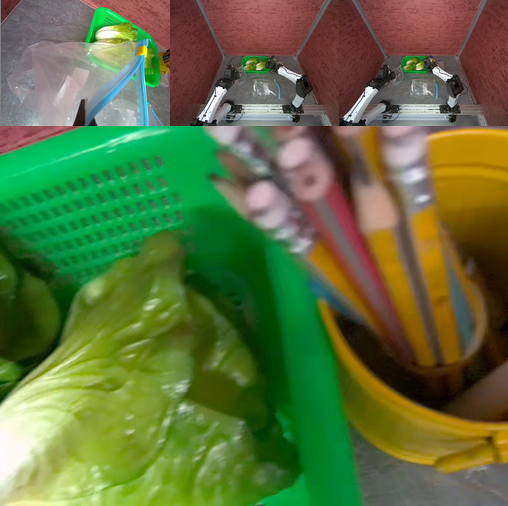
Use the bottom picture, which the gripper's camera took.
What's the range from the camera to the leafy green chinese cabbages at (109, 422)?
About 0.172 metres.
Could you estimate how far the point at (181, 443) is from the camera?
About 0.167 metres.
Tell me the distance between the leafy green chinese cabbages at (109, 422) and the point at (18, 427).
Estimated: 0.049 metres.
